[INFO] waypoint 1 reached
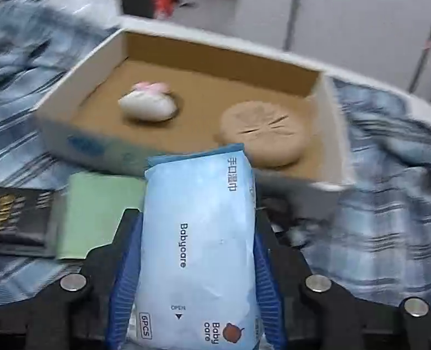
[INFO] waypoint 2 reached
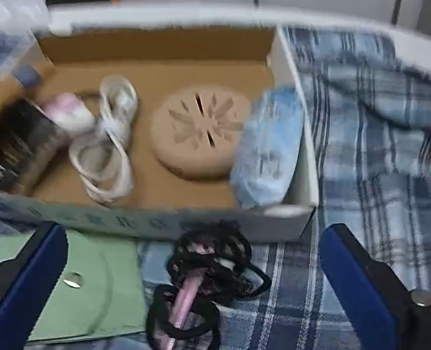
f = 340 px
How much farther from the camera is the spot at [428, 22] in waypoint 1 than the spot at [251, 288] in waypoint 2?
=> 35 inches
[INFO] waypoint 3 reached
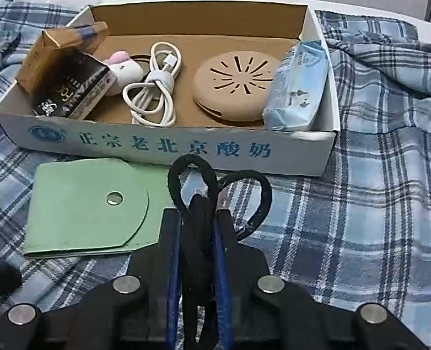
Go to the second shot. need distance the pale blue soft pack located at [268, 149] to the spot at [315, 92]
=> 5 inches
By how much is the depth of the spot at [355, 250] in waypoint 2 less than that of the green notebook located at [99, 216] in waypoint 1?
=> 5 inches
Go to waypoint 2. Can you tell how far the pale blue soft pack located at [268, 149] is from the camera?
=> 7 inches
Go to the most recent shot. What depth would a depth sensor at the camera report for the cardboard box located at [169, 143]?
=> 8 inches
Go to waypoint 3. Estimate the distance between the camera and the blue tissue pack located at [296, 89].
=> 8 inches
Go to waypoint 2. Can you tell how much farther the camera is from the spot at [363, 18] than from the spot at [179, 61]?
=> 35 inches
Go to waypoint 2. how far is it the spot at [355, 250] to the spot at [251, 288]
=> 4 inches
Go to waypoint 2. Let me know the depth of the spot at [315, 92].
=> 11 inches
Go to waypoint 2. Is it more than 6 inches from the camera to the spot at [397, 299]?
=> no
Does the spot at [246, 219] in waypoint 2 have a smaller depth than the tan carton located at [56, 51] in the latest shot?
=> yes
